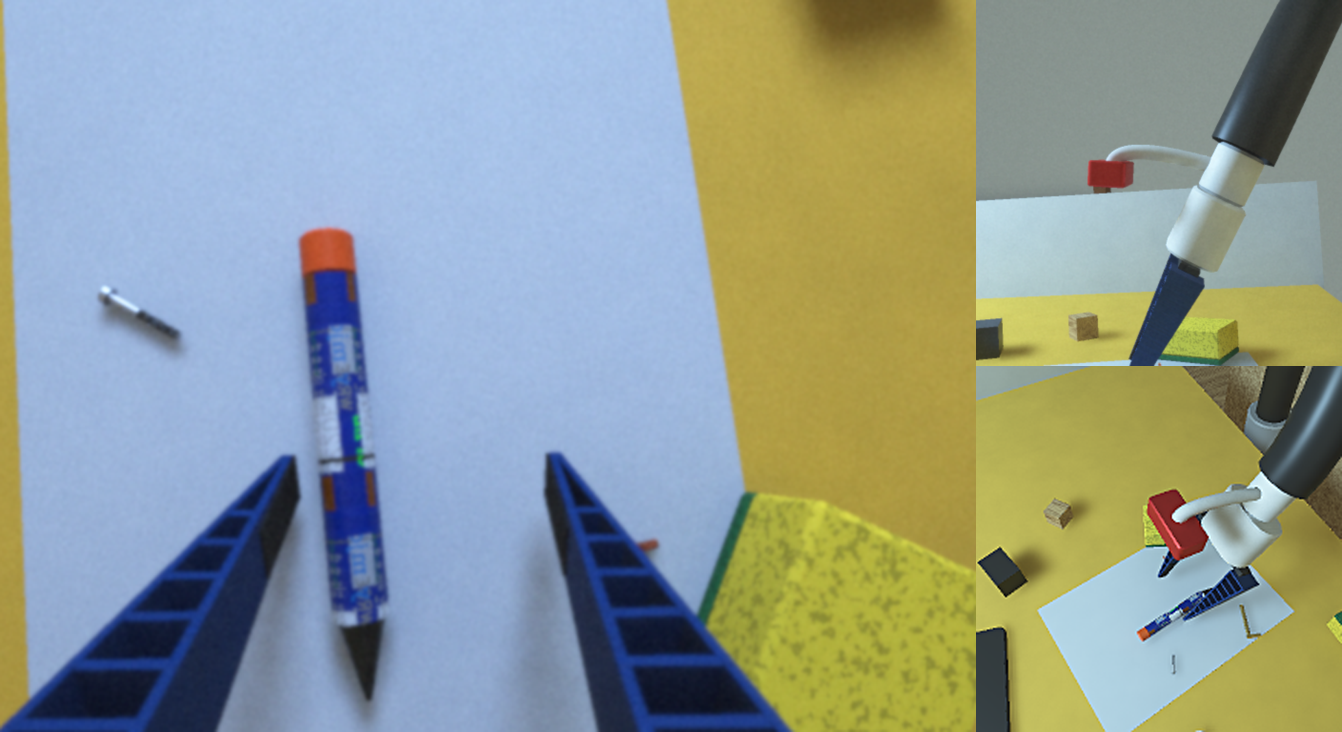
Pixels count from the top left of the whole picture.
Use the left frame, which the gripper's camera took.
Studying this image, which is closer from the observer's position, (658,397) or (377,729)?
(377,729)

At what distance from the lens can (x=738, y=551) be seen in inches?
7.33

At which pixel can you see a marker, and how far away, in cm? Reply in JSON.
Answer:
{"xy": [344, 449], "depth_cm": 16.7}

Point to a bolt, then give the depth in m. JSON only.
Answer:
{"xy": [112, 296], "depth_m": 0.174}

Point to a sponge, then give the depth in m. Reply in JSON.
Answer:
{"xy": [859, 646], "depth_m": 0.160}

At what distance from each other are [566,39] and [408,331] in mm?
111

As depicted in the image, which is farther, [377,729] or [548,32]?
[548,32]

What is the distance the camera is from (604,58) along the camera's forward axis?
21.1 centimetres

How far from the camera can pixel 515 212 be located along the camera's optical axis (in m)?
0.200

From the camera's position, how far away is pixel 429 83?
0.201 meters

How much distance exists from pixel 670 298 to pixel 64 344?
0.601 ft

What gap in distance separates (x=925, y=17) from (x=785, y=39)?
54 millimetres

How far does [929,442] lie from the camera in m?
0.213

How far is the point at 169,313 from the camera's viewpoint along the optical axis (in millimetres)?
180

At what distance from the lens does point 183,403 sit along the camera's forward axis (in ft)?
0.582

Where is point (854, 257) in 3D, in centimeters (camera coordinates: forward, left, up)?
(21.7, -12.1, 3.6)

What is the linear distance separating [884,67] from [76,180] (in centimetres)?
26.8

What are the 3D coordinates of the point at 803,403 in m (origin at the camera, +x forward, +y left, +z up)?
(0.208, -0.100, -0.012)

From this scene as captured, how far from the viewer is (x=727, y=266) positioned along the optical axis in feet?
0.688
